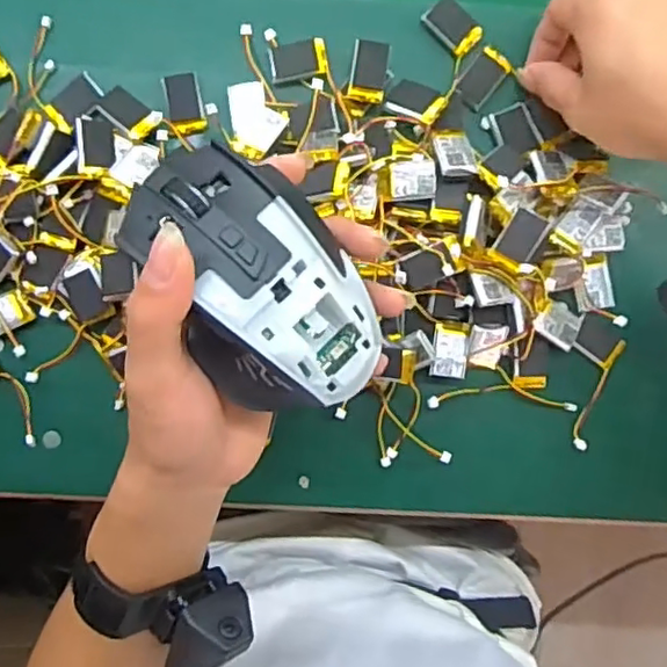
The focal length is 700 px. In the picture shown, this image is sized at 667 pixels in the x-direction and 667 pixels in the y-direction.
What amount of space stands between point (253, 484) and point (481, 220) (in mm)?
195

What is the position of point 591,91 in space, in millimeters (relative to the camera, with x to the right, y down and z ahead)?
(123, -116, 353)

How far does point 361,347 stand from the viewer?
0.960 ft

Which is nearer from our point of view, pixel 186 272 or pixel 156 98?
pixel 186 272

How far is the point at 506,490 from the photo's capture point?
42.5 cm

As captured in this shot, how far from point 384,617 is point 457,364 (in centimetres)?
17.5

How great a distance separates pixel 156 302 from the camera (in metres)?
0.243

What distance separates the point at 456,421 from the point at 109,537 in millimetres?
205

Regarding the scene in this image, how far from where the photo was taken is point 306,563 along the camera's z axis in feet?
1.636

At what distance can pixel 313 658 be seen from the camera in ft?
1.425

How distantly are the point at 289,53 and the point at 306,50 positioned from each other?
0.010 meters

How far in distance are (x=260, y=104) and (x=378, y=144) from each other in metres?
0.070

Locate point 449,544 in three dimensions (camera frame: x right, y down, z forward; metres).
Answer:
(0.086, 0.158, 0.526)

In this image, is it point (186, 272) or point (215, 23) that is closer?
point (186, 272)

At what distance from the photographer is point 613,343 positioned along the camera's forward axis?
1.372ft

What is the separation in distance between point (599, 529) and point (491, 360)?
95.2cm

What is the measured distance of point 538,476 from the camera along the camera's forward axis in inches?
16.81

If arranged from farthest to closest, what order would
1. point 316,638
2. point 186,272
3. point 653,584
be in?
point 653,584 → point 316,638 → point 186,272

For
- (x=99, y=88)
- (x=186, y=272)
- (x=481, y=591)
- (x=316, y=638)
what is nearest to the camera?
(x=186, y=272)

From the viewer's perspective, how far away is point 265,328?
26.3 centimetres

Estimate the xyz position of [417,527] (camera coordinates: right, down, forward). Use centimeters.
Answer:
(6.2, 14.4, 52.2)

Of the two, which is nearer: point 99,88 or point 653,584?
point 99,88

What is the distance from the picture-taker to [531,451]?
42.3 cm
